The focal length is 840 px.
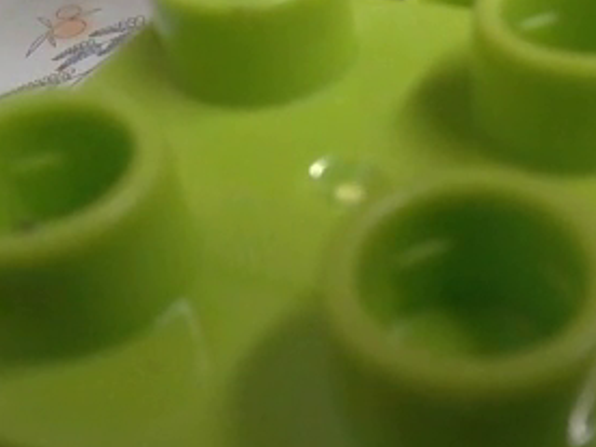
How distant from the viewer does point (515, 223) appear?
4.7 cm

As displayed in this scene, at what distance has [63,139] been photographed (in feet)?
0.184

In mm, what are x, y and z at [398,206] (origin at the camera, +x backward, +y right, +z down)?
(-48, 6, -1)

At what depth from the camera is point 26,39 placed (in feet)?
0.995

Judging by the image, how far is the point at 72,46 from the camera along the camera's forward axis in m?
0.297

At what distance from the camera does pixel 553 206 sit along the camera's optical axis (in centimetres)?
4.6

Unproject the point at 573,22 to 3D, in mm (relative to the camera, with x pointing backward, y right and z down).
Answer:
(-61, 20, -15)

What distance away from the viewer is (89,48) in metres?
0.294

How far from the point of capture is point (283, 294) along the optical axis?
53 millimetres

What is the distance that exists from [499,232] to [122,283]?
22mm

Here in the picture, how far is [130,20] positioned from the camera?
306 mm
